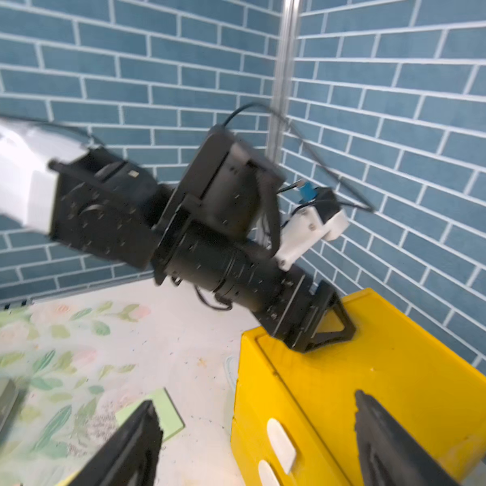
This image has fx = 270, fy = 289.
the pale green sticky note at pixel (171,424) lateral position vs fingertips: Left 12.6 centimetres
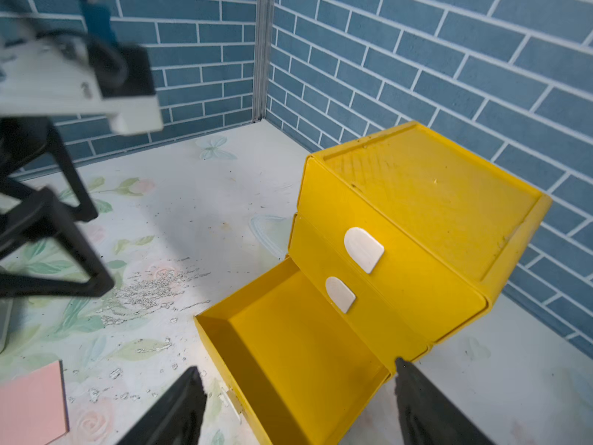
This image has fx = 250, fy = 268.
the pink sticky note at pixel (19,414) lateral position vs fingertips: Left 28.4 centimetres
